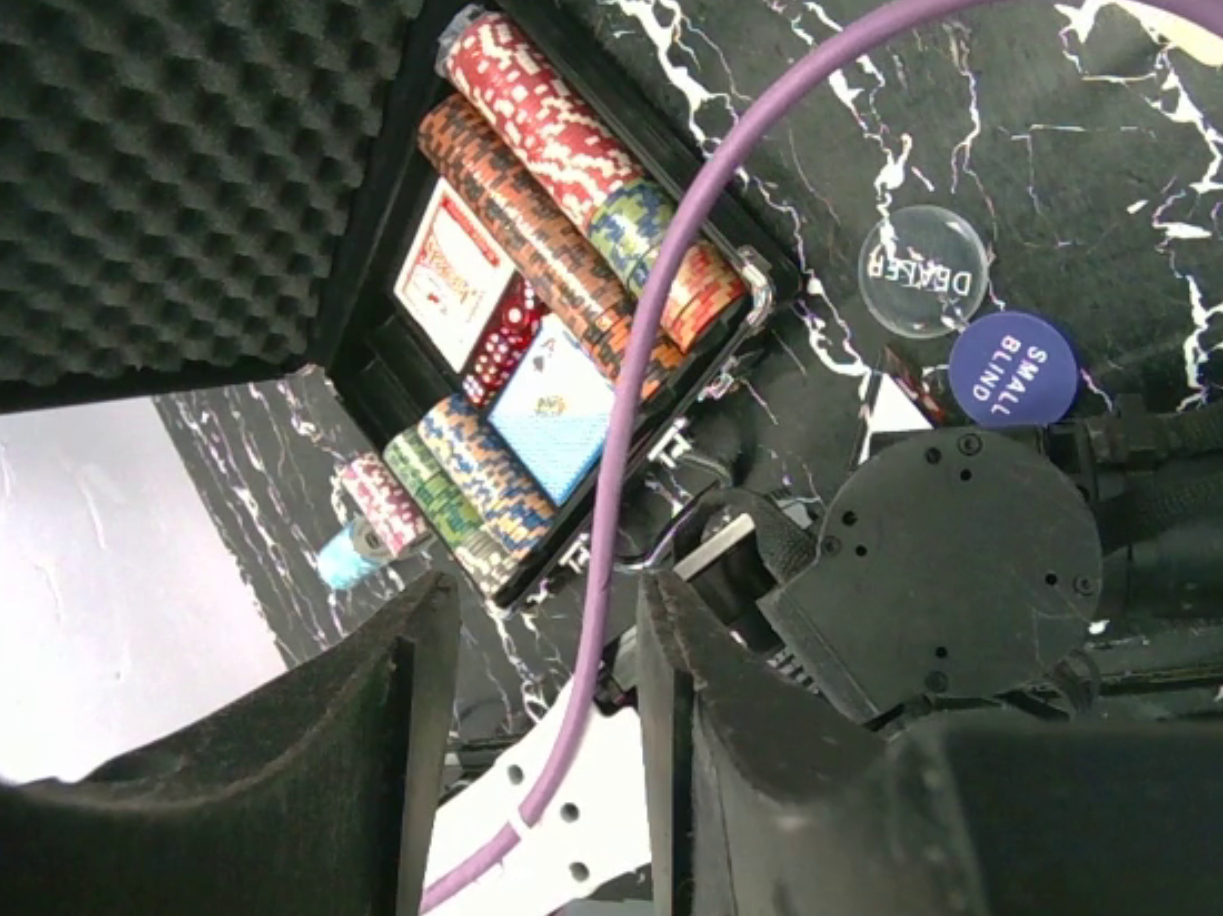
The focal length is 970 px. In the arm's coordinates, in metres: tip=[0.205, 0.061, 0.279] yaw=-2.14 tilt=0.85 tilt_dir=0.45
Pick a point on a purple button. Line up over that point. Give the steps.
Purple button: at (1010, 359)
Where the gripper would land: (1109, 267)
Gap right in the image ≈ -0.026 m
Gap up in the image ≈ -0.038 m
Image right, in the arm's axes = (cos(yaw), sin(yaw)) = (cos(-2.14), sin(-2.14)) = (-0.539, -0.842)
Image up, in the arm's axes = (-sin(yaw), cos(yaw)) = (0.842, -0.539)
Move = gap right · image right + gap up · image up = -0.026 · (-0.539, -0.842) + (-0.038) · (0.842, -0.539) = (-0.018, 0.042) m
Goal = tip + move = (0.205, 0.061) + (-0.018, 0.042) = (0.187, 0.103) m
Length of the move = √((-0.018)² + 0.042²) = 0.046 m
Lined up to begin with (within 0.02 m)? 0.046 ≥ 0.02, so no
